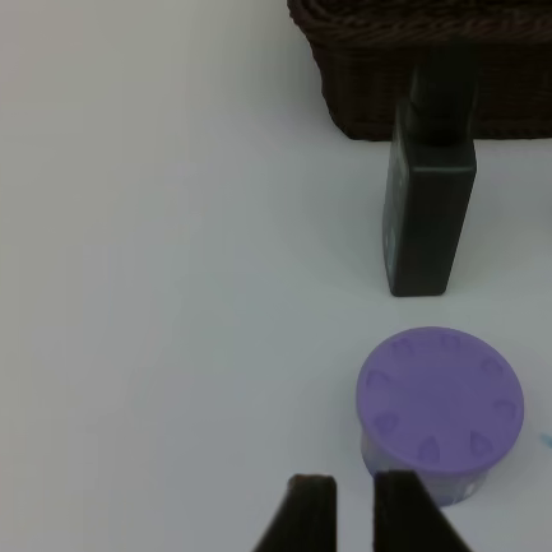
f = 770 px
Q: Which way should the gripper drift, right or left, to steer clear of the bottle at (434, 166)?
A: left
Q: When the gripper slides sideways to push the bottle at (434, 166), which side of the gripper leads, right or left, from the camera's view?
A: right
